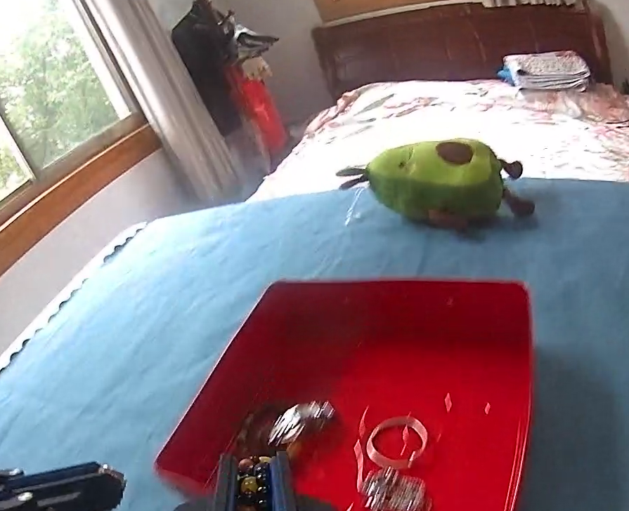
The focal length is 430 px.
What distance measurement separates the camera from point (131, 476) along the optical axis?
34.0 centimetres

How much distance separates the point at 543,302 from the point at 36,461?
0.590 meters

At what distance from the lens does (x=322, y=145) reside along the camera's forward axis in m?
2.082

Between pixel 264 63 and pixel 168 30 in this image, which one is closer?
pixel 168 30

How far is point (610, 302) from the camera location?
0.359 meters

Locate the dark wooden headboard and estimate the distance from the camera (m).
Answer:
(455,41), 2.237 m

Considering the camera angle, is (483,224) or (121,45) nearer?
(483,224)

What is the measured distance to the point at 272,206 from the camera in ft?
2.573

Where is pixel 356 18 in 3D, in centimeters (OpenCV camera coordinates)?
(30.5, -149.1, 239.8)

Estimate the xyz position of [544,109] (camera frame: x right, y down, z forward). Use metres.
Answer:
(1.118, -0.763, 1.816)

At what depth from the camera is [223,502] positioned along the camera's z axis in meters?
0.088

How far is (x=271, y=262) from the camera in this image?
602mm

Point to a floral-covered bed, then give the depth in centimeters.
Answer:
[476, 114], 188.0 centimeters

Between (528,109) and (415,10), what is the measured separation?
3.022 ft

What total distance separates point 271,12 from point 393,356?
105.87 inches

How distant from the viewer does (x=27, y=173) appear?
1.440 meters

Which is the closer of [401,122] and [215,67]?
[401,122]

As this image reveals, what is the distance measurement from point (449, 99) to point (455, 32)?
1.892 ft

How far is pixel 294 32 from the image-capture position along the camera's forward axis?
8.290 ft
